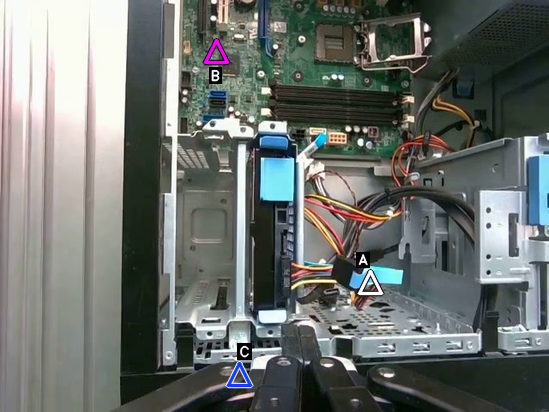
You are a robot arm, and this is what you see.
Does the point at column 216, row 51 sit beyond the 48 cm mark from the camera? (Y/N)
N.
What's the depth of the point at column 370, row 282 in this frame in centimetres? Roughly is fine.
18 cm.
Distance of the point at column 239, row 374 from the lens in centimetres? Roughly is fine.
10 cm.
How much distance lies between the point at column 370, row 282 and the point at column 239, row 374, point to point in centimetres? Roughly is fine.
10 cm.
